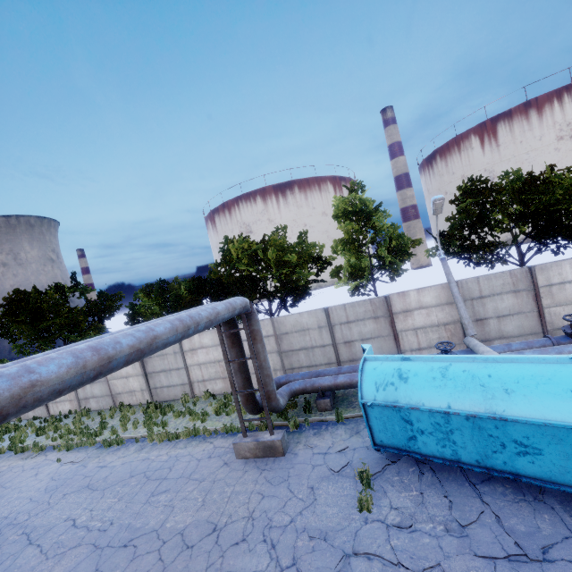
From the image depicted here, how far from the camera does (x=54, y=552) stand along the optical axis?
24.7 ft

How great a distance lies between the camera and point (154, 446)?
12016 mm

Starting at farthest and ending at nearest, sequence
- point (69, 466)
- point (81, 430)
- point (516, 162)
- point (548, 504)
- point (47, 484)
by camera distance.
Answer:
point (516, 162), point (81, 430), point (69, 466), point (47, 484), point (548, 504)

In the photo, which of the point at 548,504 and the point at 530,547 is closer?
the point at 530,547

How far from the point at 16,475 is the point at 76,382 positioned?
14044 mm

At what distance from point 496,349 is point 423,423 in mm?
6126

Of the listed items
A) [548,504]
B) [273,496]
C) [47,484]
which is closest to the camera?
[548,504]

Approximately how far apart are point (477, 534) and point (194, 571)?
5807 millimetres

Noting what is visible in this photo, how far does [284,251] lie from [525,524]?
14.1 metres

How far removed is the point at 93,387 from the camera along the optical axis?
1847 cm

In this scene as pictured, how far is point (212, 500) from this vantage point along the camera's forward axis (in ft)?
26.4

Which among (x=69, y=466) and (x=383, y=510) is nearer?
(x=383, y=510)

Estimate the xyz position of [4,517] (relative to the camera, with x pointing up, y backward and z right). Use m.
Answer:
(-7.74, -9.54, -9.38)

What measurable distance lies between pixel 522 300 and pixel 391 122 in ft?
224

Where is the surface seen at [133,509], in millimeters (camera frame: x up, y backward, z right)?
(-6617, -8453, -4504)

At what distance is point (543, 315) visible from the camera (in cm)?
1188

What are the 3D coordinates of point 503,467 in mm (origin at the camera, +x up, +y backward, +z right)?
(-3754, -5902, 4491)

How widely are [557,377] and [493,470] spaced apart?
235cm

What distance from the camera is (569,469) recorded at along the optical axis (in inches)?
205

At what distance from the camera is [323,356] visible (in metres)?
14.4

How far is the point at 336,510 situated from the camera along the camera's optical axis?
6.73 metres

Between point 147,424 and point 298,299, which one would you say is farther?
point 298,299

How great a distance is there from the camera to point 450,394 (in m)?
6.36
